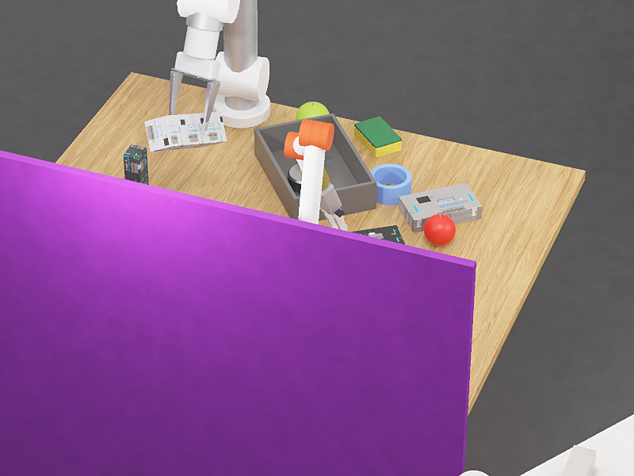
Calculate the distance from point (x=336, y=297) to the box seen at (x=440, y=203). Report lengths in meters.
Estimated: 0.7 metres.
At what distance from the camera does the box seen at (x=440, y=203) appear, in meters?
4.9 metres, roughly.
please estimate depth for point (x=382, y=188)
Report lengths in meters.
I'd estimate 5.0 metres.
